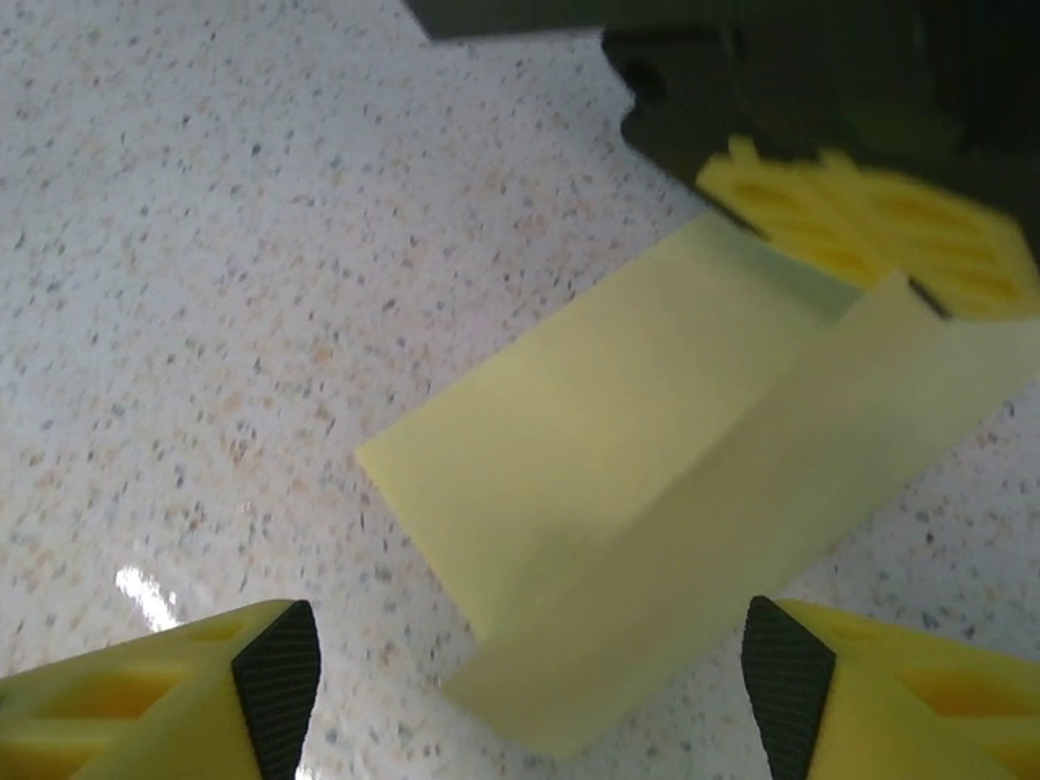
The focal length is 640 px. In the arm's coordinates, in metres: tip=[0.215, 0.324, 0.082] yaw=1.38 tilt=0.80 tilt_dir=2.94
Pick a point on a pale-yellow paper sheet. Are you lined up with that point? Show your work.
Pale-yellow paper sheet: at (662, 454)
Going straight down, the gripper lands at: (529, 627)
Gap right in the picture ≈ 0.037 m
Gap up in the picture ≈ 0.045 m
Picture right, in the arm's axes = (cos(yaw), sin(yaw)) = (cos(1.38), sin(1.38)) = (0.190, 0.982)
Picture up, in the arm's axes = (-sin(yaw), cos(yaw)) = (-0.982, 0.190)
Move = gap right * picture right + gap up * picture up = 0.037 * (0.190, 0.982) + 0.045 * (-0.982, 0.190) = (-0.037, 0.045) m
Target = tip + move = (0.215, 0.324) + (-0.037, 0.045) = (0.178, 0.369) m
Length of the move = sqrt((-0.037)^2 + 0.045^2) = 0.058 m
Lined up (within 0.02 m)? 0.058 >= 0.02, so no
